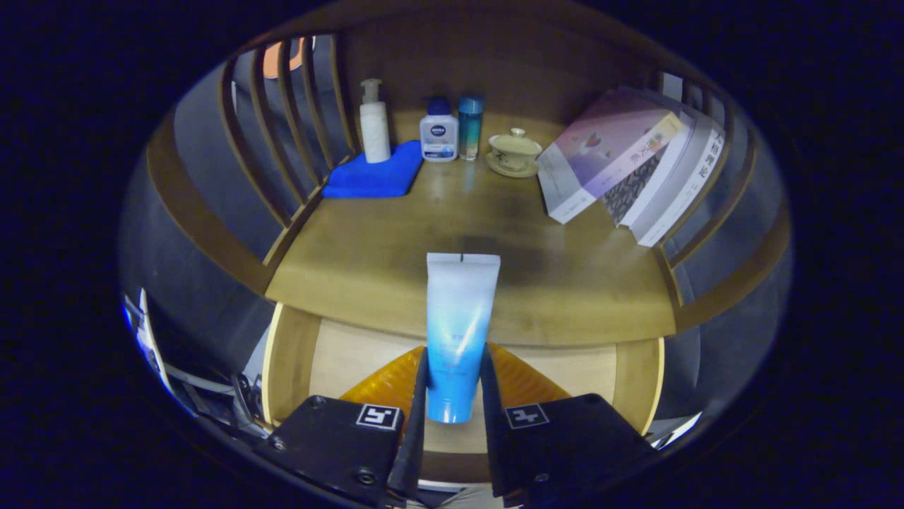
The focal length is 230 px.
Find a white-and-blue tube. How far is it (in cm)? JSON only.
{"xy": [460, 326], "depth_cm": 11.2}
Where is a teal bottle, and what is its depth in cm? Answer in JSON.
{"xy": [469, 126], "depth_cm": 30.9}
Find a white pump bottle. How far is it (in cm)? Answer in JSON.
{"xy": [373, 123], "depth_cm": 28.3}
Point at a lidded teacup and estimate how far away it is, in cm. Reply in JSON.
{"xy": [514, 150], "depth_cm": 28.7}
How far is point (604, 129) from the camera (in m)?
0.195
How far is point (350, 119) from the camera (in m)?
0.299
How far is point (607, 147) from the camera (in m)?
0.190
